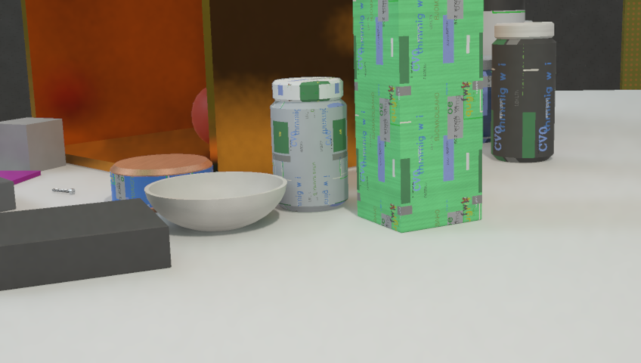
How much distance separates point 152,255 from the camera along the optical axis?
52.7cm

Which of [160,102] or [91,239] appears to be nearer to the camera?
[91,239]

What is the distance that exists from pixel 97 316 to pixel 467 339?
7.57 inches

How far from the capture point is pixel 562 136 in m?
1.03

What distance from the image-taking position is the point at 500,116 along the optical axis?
85.8cm

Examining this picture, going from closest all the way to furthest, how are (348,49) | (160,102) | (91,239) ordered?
(91,239)
(348,49)
(160,102)

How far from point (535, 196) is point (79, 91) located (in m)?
0.56

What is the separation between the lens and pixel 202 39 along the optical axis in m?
1.11

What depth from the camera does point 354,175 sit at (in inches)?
32.37

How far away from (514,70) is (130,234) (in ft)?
1.52

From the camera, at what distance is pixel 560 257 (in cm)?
53.1

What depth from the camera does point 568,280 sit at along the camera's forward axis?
485 millimetres

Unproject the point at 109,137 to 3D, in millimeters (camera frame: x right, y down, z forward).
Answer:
(-254, -53, 1035)

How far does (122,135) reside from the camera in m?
1.05

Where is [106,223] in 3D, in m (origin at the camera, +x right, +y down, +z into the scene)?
(-0.134, 0.026, 0.537)

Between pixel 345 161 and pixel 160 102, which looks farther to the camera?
pixel 160 102

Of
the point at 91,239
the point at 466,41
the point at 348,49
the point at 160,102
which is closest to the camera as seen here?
the point at 91,239

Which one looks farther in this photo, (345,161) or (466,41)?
(345,161)

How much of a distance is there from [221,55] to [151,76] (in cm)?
36.4

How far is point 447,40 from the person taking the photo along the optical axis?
0.59 meters

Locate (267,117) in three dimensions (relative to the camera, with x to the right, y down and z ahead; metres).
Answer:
(-0.047, -0.057, 0.771)

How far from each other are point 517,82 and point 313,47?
0.675ft

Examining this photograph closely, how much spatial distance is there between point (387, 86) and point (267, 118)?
20.1 cm
